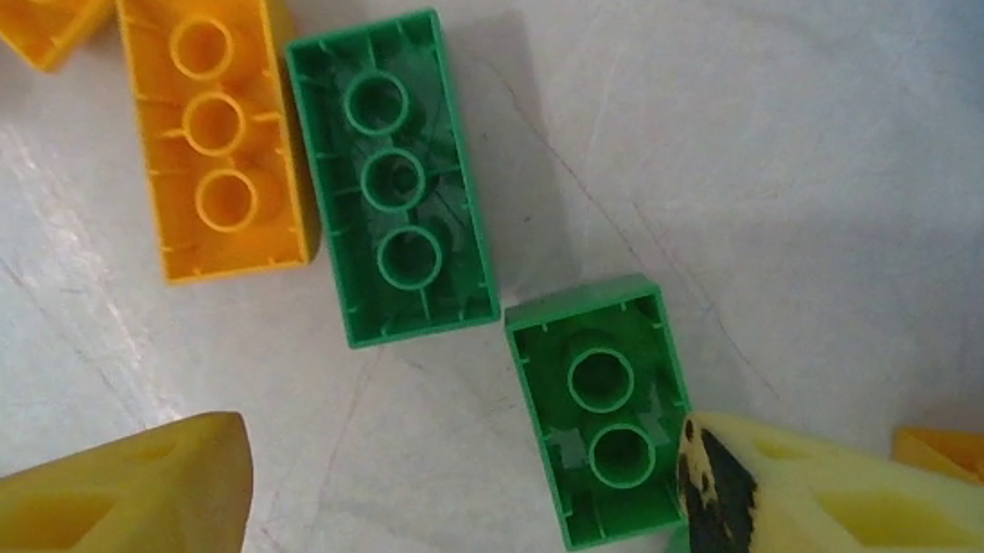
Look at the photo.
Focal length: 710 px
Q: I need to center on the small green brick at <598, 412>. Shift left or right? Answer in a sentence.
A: In this image, the small green brick at <598, 412> sits on the gripper's right.
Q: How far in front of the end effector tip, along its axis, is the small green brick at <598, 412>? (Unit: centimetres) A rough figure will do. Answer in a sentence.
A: Along where the gripper points, the separation between its tips and the small green brick at <598, 412> is 4 cm.
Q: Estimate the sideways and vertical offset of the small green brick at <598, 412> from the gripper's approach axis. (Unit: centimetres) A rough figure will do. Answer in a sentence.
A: It's 3 cm right and 3 cm down in the gripper's frame.
